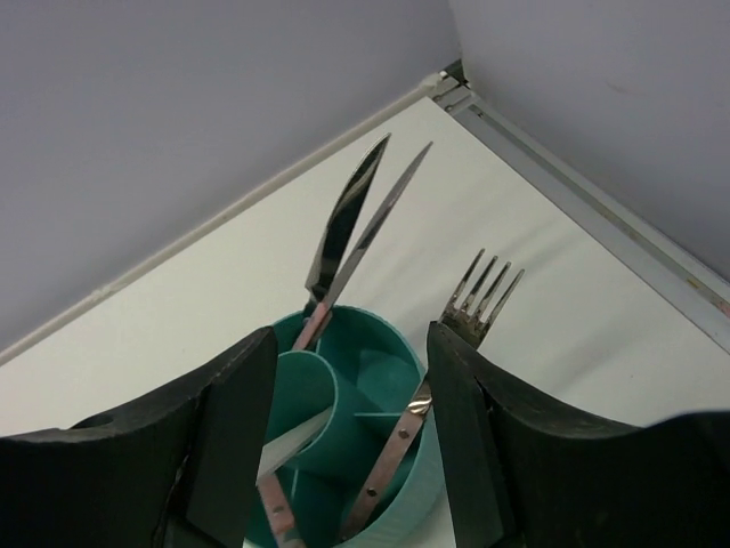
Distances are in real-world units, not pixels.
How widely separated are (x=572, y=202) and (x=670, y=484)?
0.416 meters

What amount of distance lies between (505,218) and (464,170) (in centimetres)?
7.9

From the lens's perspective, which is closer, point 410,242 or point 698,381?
point 698,381

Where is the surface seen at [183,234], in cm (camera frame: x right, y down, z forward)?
(-23.9, -5.5, 58.2)

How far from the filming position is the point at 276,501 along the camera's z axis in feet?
0.786

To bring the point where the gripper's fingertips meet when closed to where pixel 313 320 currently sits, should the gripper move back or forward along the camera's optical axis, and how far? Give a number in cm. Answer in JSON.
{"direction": "forward", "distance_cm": 13.5}

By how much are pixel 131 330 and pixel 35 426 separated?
0.136 meters

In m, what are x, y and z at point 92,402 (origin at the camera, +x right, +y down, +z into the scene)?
(-0.285, 0.130, 0.464)

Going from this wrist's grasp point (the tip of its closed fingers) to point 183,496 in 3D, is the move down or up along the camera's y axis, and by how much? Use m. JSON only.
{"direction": "down", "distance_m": 0.018}

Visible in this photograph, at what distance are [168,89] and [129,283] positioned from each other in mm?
244

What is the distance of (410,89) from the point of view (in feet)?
1.880

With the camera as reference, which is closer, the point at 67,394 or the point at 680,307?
the point at 680,307

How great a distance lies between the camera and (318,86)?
0.524 metres

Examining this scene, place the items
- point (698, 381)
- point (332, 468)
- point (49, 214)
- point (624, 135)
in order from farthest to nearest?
point (49, 214)
point (624, 135)
point (698, 381)
point (332, 468)

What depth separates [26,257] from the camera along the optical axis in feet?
1.711

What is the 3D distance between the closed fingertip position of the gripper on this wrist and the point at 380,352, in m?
0.172

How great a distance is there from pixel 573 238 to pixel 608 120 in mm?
104

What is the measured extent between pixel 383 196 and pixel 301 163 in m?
0.146

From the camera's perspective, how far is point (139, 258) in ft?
1.911

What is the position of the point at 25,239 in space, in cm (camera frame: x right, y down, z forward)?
(-38.9, -4.3, 50.7)

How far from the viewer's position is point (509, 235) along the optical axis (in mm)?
396

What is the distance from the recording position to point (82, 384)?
486mm

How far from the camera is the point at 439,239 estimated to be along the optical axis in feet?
1.380

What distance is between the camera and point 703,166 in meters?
0.309

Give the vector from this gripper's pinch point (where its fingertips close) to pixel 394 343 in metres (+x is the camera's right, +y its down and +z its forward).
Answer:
(0.022, 0.023, 0.140)

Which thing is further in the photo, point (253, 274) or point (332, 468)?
point (253, 274)

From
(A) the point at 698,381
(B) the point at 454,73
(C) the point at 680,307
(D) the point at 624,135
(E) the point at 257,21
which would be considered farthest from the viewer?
(B) the point at 454,73
